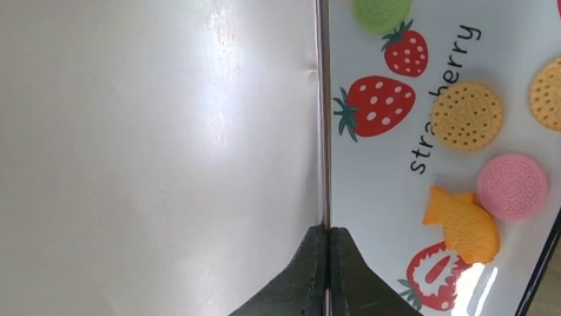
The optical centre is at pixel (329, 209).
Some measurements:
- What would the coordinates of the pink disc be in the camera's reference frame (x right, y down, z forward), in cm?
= [11.9, -1.4, 30.1]
